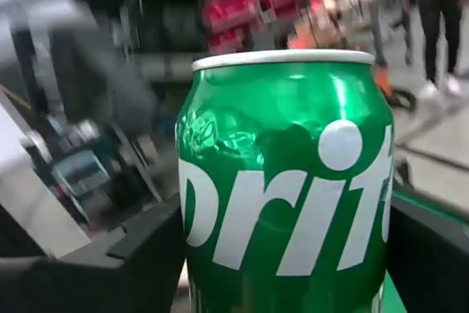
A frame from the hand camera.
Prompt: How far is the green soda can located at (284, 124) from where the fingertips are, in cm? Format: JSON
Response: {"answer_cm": 5.0}

